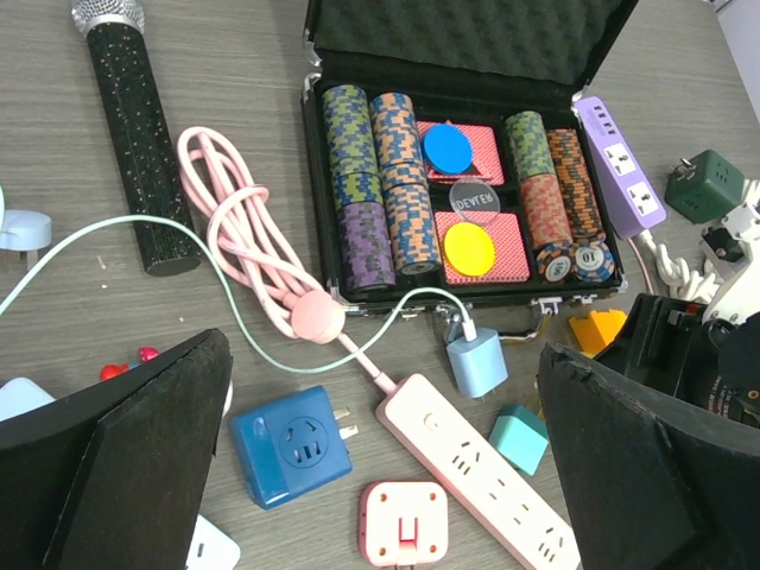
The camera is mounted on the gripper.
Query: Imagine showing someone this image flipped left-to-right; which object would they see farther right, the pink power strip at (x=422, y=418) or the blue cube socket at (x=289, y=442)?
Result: the blue cube socket
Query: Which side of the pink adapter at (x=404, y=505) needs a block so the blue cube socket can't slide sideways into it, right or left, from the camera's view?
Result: left
